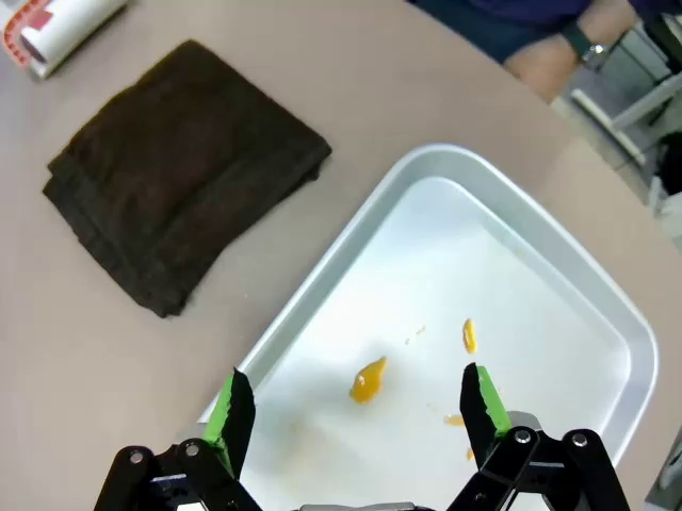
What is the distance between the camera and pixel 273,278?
24.9 cm.
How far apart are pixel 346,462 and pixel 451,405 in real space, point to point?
8.1 cm.
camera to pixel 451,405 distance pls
25.1 cm.
